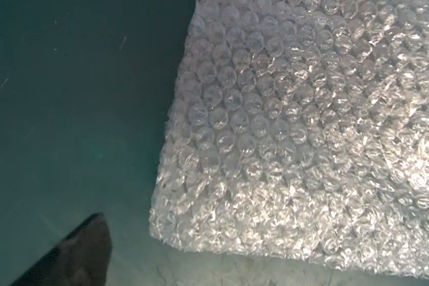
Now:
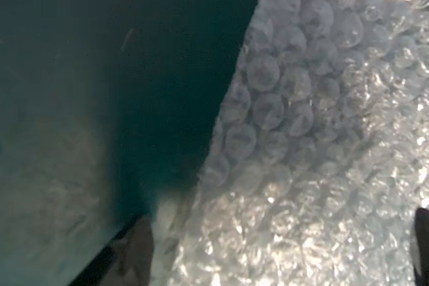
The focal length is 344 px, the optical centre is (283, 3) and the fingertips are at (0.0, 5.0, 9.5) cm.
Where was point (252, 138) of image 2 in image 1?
[199, 90]
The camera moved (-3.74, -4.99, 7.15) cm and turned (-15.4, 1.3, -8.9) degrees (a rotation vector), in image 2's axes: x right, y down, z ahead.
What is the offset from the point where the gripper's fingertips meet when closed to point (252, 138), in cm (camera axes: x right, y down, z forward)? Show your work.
In image 1: (199, 90)
Lens distortion: small
With the camera's turn undone = (199, 90) rotated by (15.4, -1.3, 8.9) degrees = (188, -18)
Parallax in y = -18 - 138 = -156 px
Pixels from centre = -18 - 3 = -21 px
Depth = (focal length × move down - pixels from centre × move ahead) / parallax = (344 × (-4.99) - (-21) × 7.15) / (-156) = (-1716.56 - (-150.15)) / (-156) = -1566.41 / (-156) = 10.0 cm
Right of the camera ≈ -0.9 cm
Down from the camera ≈ 3.7 cm
Offset = (right, down, depth) - fingertips = (-0.9, 3.7, 10.0) - (0.0, 5.0, 9.5) = (-0.9, -1.3, 0.5) cm
Between the fingers? maybe
